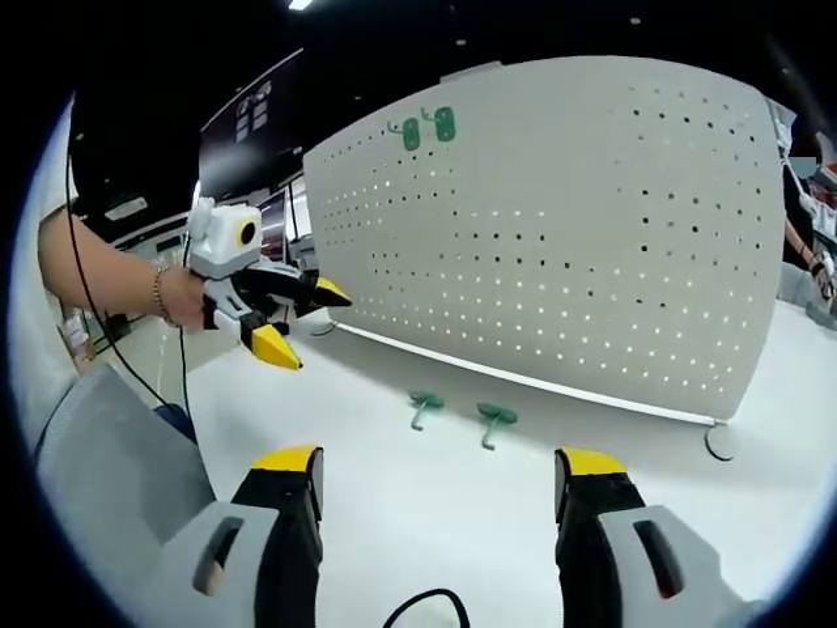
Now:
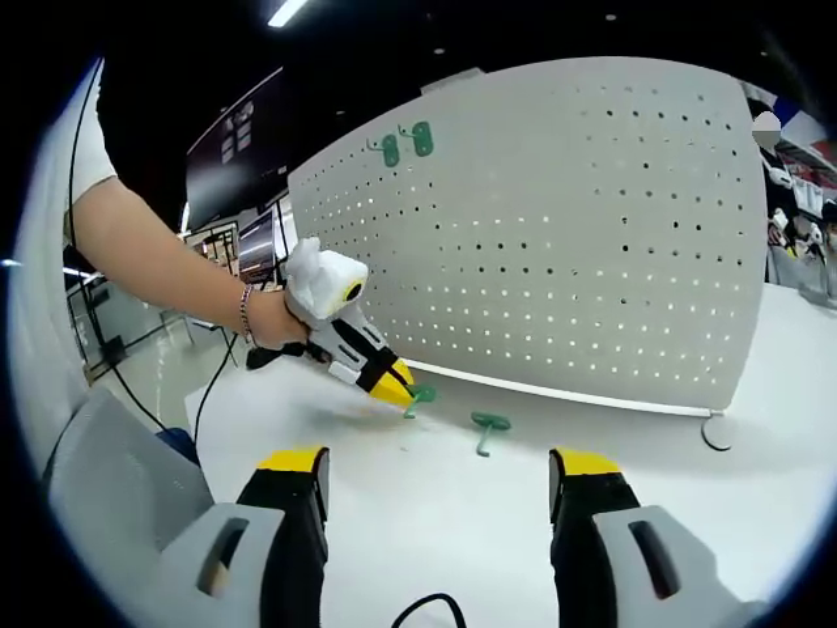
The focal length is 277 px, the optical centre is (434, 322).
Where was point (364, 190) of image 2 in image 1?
[381, 173]
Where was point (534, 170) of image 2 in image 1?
[557, 163]
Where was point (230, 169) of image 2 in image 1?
[244, 148]
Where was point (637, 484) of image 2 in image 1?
[642, 486]
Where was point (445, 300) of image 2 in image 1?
[458, 288]
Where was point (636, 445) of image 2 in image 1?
[641, 448]
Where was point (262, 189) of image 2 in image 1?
[275, 169]
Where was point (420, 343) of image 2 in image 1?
[429, 330]
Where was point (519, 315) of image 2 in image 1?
[533, 308]
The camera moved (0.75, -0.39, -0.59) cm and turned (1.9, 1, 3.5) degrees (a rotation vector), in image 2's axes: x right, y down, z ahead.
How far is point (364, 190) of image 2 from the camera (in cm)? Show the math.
Match in image 1: (381, 173)
Lens distortion: too large to triangulate
Depth ≈ 35.2 cm
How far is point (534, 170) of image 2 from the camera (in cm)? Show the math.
Match in image 1: (557, 163)
Lens distortion: too large to triangulate
Depth ≈ 22.4 cm
